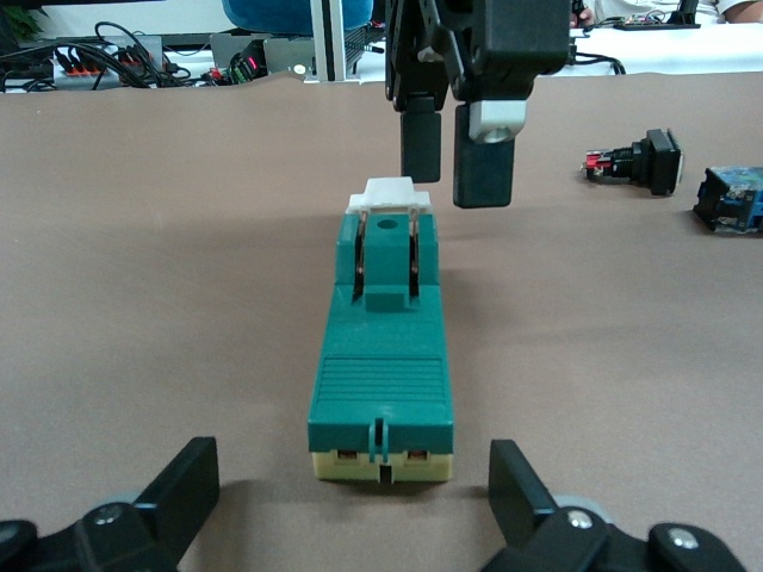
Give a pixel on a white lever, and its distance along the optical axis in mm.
(391,191), 219 mm
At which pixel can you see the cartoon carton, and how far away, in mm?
I don't see the cartoon carton anywhere in the frame.
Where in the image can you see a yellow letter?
I can't answer that: there isn't a yellow letter in the photo.
